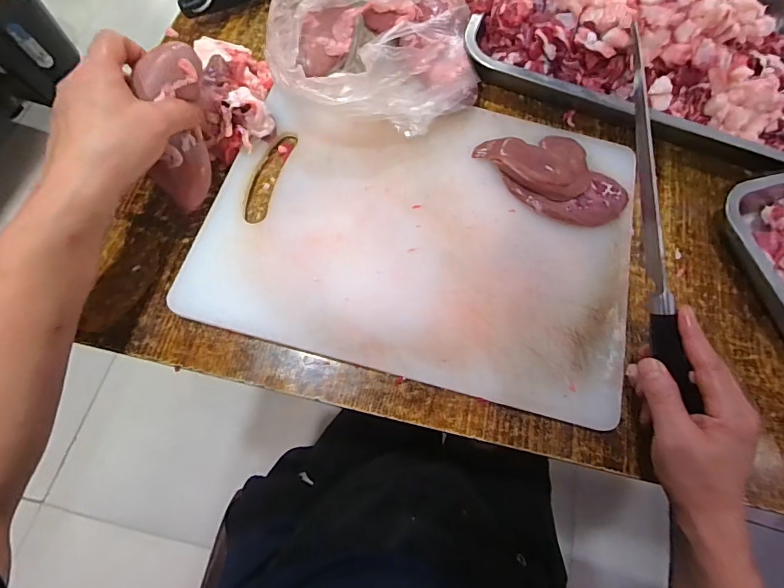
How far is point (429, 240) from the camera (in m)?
0.381
